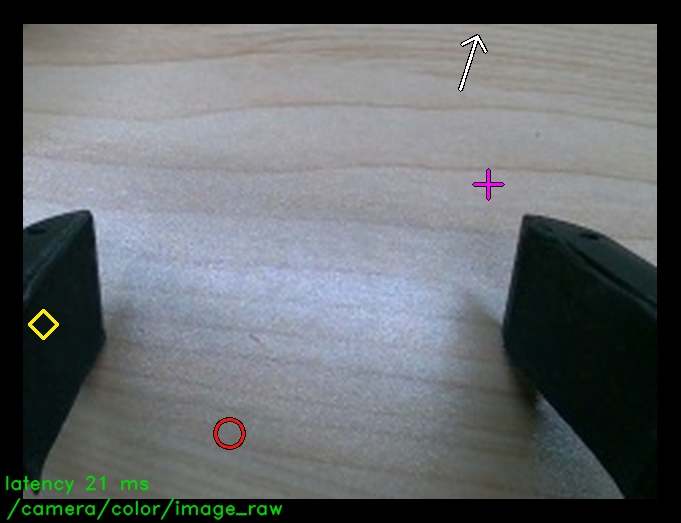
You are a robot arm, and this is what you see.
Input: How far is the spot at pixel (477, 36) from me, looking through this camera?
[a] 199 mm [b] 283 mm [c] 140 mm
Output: c
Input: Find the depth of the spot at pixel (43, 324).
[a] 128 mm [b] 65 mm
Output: b
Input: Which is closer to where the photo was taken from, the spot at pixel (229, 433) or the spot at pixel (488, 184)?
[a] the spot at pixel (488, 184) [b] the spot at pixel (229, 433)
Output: b
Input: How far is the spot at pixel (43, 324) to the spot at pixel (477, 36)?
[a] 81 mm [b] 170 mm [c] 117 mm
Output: c
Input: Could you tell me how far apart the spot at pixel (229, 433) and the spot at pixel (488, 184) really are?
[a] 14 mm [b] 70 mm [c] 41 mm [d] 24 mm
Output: b
